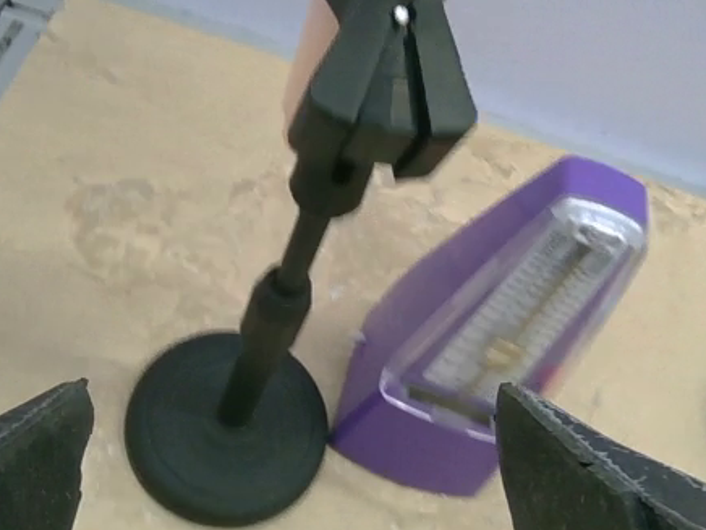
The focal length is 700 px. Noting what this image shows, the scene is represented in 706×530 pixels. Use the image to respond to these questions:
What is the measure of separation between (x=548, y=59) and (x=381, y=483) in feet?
1.241

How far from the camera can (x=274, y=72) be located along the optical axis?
1.834ft

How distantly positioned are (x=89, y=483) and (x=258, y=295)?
154 millimetres

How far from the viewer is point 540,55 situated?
579mm

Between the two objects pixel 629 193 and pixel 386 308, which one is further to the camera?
pixel 386 308

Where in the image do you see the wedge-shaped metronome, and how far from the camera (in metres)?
(441, 417), 0.351 metres

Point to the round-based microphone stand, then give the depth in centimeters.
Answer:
(224, 425), 36.3 centimeters

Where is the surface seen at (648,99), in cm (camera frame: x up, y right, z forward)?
(14.0, 25.0, 60.1)

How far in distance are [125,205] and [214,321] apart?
10.0cm

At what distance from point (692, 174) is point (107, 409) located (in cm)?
54.6

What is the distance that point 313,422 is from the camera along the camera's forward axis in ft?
1.249

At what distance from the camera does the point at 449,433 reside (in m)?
0.355

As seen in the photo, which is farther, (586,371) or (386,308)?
(586,371)

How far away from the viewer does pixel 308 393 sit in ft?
1.278

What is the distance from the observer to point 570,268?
28.2 cm

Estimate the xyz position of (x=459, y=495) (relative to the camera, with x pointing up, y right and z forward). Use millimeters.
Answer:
(-132, 60, 396)

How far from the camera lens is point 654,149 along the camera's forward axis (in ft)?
2.085

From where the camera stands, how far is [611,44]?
56.7 centimetres

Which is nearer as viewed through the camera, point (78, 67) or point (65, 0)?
point (78, 67)
